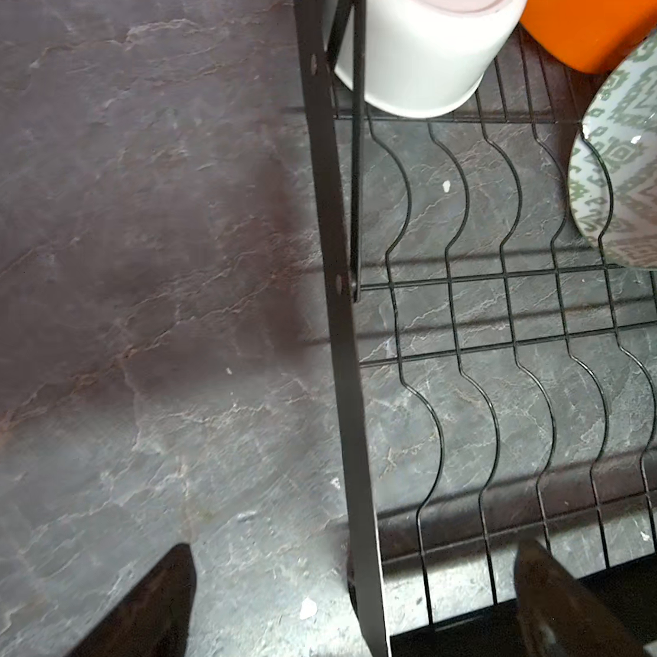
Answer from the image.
Operator: Tell me if the gripper is on the right or left side of the white bowl at (439, 28) as shown in the photo.
Robot: Left.
Operator: In which vertical direction, as seen in the image, should the gripper move to get farther from the white bowl at (439, 28)?
Robot: Down.
Operator: Would the fingertips move past the white bowl at (439, 28) with the gripper advancing 15 inches?
Robot: Yes.
